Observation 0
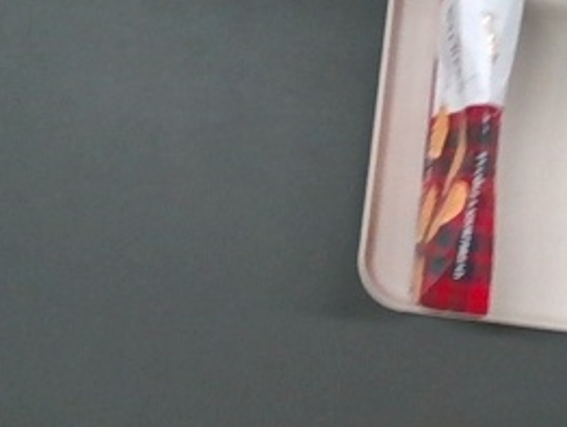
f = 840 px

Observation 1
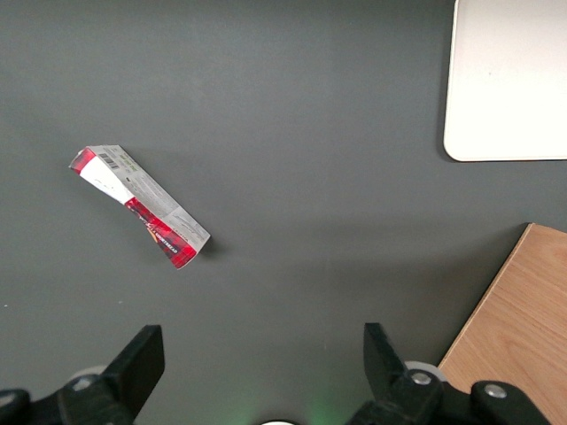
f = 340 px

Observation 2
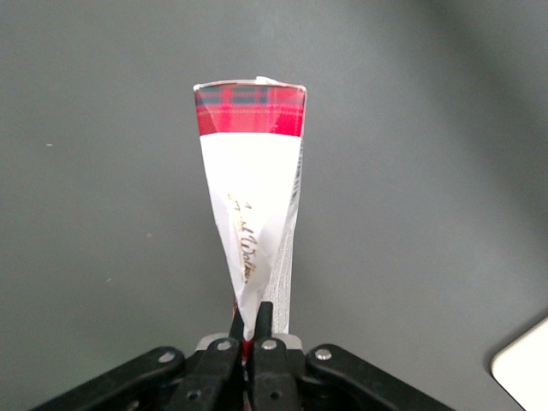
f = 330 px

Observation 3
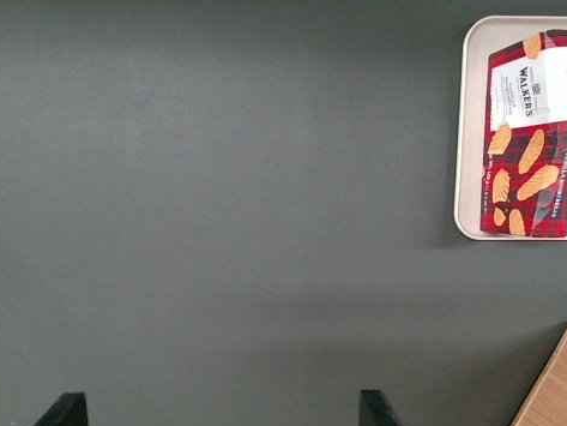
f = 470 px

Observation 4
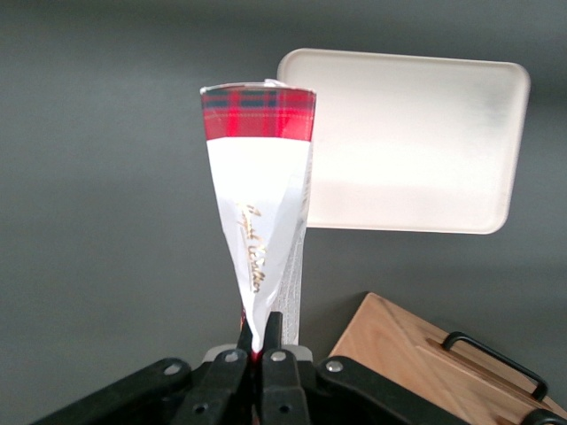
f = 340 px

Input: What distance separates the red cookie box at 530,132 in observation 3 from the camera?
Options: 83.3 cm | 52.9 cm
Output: 52.9 cm
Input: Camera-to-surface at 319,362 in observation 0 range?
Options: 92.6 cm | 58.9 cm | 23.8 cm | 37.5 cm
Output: 58.9 cm
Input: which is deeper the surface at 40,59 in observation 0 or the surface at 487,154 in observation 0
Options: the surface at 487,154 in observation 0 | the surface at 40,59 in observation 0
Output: the surface at 40,59 in observation 0
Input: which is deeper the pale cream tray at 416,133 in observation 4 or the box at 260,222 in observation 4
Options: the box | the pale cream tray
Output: the pale cream tray
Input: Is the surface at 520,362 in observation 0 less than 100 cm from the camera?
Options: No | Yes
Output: Yes
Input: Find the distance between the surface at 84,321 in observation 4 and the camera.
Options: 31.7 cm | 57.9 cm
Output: 57.9 cm
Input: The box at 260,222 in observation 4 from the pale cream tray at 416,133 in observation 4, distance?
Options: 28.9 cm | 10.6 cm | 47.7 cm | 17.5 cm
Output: 47.7 cm
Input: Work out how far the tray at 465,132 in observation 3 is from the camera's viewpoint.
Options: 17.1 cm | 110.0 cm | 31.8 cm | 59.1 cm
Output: 59.1 cm
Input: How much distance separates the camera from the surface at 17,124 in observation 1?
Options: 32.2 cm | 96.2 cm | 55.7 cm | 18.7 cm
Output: 55.7 cm
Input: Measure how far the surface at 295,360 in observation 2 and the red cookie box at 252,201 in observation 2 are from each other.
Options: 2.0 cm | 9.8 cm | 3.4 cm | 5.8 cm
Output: 5.8 cm
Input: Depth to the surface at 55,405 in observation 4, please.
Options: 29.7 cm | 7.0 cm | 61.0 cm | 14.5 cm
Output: 61.0 cm
